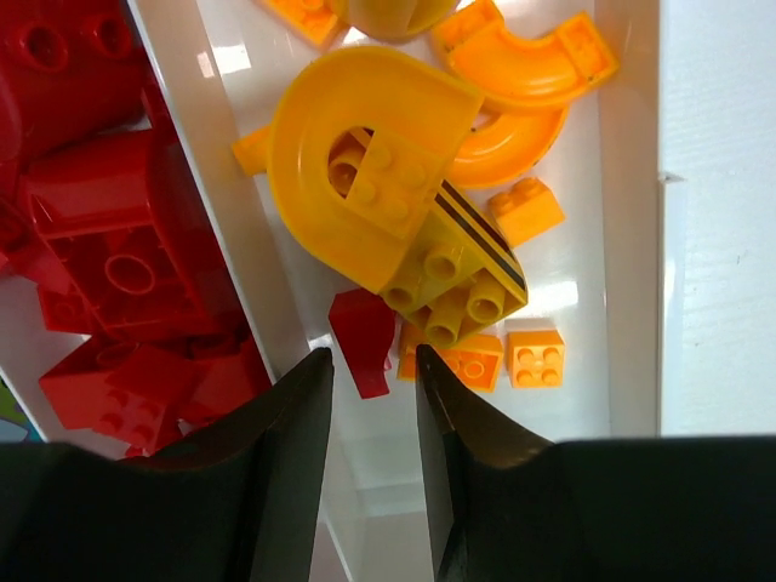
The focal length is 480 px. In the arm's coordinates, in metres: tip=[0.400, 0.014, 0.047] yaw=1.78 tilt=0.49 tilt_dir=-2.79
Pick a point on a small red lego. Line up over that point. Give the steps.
Small red lego: pixel (361, 320)
Spot straight below the gripper: (373, 356)
Offset right in the image ≈ -0.003 m
Offset up in the image ≈ 0.013 m
Image right, in the arm's axes = (cos(yaw), sin(yaw)) = (cos(1.78), sin(1.78)) = (-0.208, 0.978)
Image up, in the arm's axes = (-sin(yaw), cos(yaw)) = (-0.978, -0.208)
Move = offset right × image right + offset up × image up = -0.003 × (-0.208, 0.978) + 0.013 × (-0.978, -0.208) = (-0.012, -0.006) m
Target = tip + move = (0.400, 0.014) + (-0.012, -0.006) = (0.388, 0.008) m
Length of the move = √((-0.012)² + (-0.006)²) = 0.013 m
Lined up before the move (within 0.02 m)? 0.013 < 0.02, so yes
